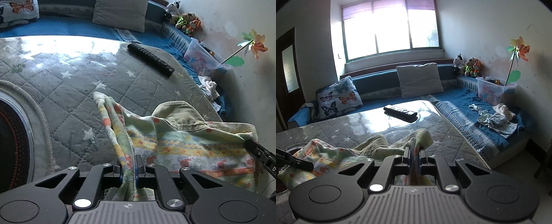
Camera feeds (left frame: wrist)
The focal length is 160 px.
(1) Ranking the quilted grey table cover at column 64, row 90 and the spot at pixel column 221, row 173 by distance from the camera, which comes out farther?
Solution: quilted grey table cover at column 64, row 90
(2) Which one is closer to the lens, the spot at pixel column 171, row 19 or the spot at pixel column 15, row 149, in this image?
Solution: spot at pixel column 15, row 149
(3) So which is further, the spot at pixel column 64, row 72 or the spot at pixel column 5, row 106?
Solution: spot at pixel column 64, row 72
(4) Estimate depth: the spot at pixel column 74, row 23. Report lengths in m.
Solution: 1.233
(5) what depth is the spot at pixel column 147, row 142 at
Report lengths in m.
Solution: 0.192
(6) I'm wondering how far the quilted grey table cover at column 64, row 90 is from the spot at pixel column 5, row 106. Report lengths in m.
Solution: 0.117
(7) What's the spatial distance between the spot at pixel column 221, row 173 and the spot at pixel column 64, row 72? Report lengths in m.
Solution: 0.345
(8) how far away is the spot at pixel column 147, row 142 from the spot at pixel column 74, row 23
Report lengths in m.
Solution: 1.496
